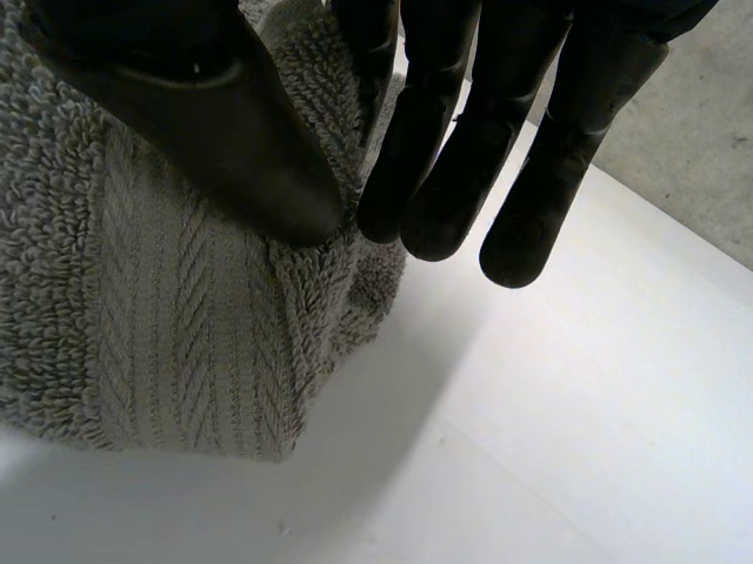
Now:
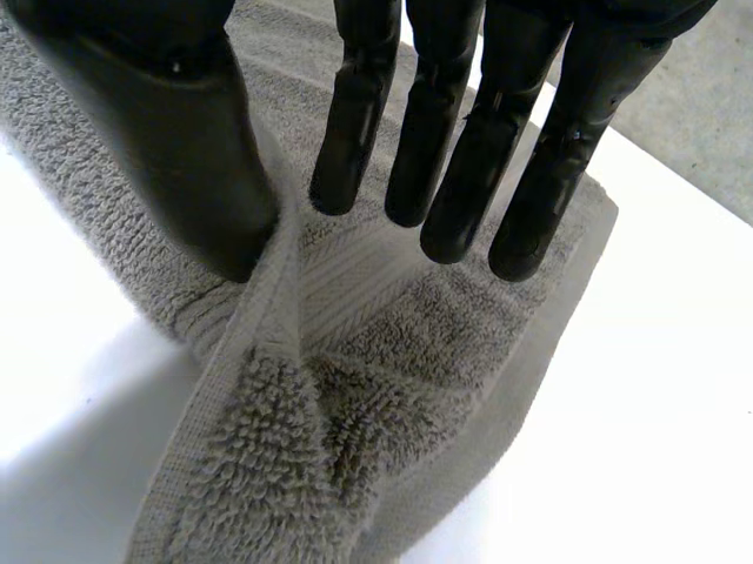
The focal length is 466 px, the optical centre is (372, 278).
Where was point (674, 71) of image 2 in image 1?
[643, 106]
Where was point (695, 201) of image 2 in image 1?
[672, 231]
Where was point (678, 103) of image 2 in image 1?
[649, 137]
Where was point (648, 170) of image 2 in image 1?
[626, 202]
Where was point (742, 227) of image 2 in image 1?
[718, 255]
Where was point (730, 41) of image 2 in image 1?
[693, 79]
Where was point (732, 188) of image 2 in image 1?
[705, 217]
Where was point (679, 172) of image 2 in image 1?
[653, 202]
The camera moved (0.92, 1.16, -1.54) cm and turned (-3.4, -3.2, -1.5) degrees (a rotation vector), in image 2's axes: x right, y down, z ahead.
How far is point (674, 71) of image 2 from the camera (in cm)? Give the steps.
Match in image 1: (643, 106)
Lens distortion: small
With the camera's turn undone = (643, 106) rotated by (3.4, 3.2, 1.5) degrees = (691, 75)
Parallax in x = 691 − 674 = 17 px
Pixels from centre = 691 − 372 = 319 px
Depth = (focal length × move right − pixels from centre × move ahead) ÷ parallax = (466 × 0.92 − 319 × (-1.54)) ÷ 17 = (428.72 − (-491.26)) ÷ 17 = 919.98 ÷ 17 = 54.1 cm
